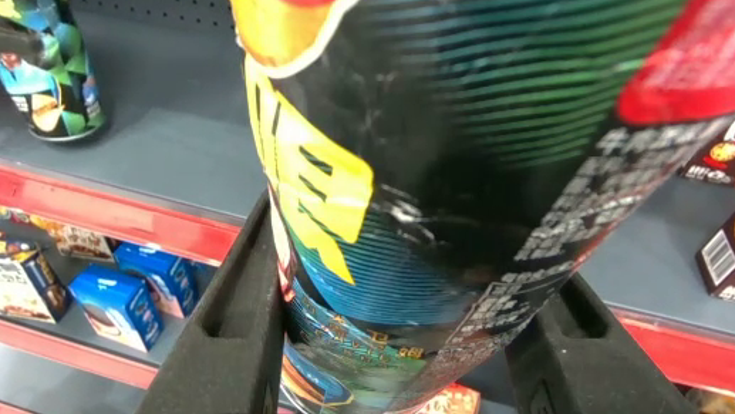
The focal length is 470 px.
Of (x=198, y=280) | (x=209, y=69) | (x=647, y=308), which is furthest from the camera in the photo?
(x=198, y=280)

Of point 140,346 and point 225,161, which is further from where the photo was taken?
point 140,346

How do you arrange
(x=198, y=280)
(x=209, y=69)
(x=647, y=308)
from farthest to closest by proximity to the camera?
(x=198, y=280)
(x=209, y=69)
(x=647, y=308)

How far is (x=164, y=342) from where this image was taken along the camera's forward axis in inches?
28.11

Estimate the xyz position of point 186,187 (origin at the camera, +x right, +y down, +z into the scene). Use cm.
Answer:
(-17.1, -1.9, 43.3)

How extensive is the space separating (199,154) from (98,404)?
2.707 ft

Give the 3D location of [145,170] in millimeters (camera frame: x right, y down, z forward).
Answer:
(-218, -36, 447)

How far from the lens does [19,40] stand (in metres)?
0.355

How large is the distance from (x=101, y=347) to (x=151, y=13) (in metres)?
0.500

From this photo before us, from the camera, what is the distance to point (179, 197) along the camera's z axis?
0.425 metres

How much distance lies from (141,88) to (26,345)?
0.496 meters

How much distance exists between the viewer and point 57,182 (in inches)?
17.08

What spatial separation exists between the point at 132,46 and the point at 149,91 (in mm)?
103

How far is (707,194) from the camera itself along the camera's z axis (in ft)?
1.423

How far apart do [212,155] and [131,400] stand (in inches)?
30.99

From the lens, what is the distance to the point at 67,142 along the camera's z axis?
46.5 centimetres

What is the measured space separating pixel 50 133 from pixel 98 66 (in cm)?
16.5

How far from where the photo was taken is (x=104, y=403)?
98.5 centimetres

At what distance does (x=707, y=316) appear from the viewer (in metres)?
0.368

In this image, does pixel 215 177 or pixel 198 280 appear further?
pixel 198 280

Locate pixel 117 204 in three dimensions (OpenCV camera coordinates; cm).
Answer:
(-23.5, -0.3, 42.7)

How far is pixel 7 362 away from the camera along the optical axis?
103.9cm
